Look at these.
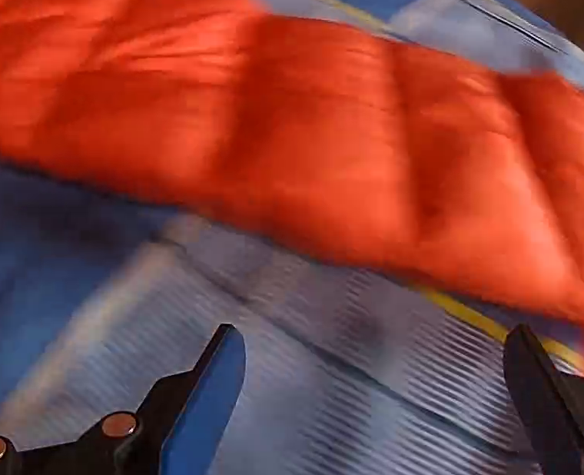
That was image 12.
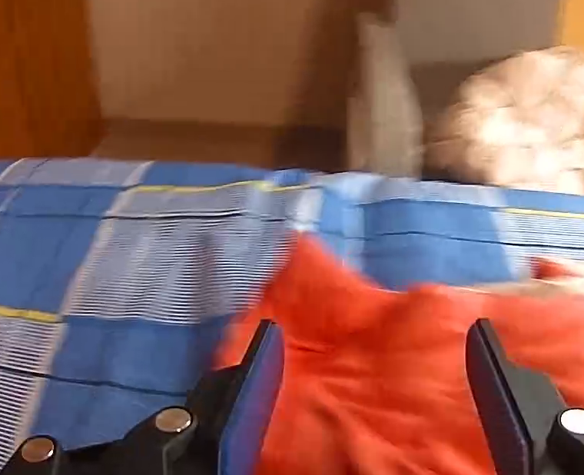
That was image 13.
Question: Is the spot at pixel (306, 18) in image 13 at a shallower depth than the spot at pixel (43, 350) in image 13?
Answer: no

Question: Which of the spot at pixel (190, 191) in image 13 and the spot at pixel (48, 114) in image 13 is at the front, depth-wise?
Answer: the spot at pixel (190, 191) in image 13

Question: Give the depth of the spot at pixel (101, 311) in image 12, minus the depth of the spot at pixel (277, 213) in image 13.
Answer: -0.208 meters

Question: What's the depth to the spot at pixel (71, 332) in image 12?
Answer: 0.135 meters

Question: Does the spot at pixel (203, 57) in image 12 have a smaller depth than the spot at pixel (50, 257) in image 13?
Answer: yes

